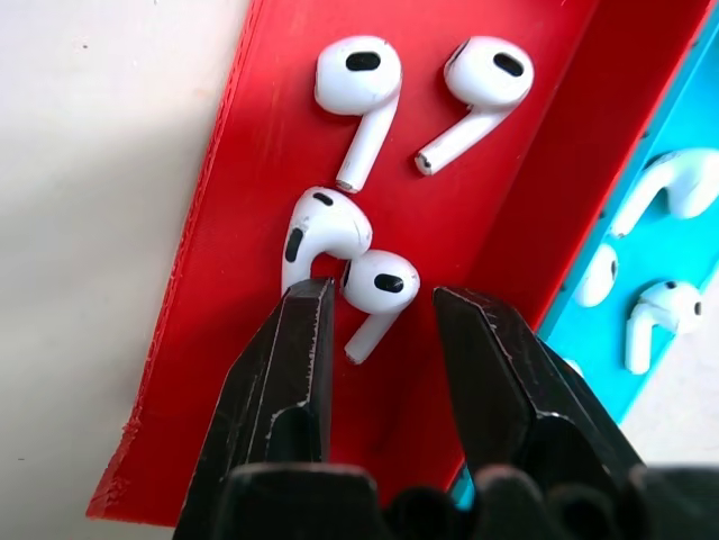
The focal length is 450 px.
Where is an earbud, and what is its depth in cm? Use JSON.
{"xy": [381, 285], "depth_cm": 10.0}
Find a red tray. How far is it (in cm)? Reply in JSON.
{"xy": [215, 339], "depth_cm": 10.8}
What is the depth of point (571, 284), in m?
0.089
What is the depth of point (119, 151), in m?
0.094
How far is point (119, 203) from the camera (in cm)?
9.7
